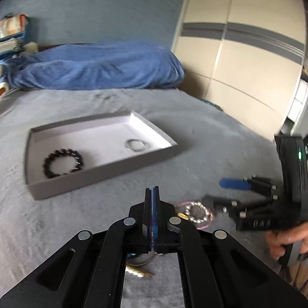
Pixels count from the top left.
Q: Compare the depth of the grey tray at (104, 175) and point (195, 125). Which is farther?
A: point (195, 125)
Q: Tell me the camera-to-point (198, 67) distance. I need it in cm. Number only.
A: 146.0
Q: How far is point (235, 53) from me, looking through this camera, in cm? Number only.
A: 102.7
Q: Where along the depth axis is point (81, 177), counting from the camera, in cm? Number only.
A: 19.4
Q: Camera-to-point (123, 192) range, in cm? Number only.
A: 22.1
